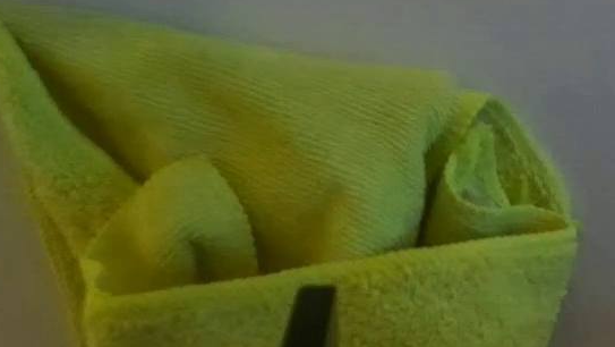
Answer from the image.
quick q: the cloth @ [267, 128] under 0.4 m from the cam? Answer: Yes.
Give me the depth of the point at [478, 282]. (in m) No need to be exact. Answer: Approximately 0.22 m.
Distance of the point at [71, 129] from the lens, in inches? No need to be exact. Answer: Approximately 10 in.
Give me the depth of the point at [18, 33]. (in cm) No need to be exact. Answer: Approximately 25 cm.
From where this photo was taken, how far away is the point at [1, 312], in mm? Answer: Approximately 345 mm.
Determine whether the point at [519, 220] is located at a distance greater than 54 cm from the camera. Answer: No.
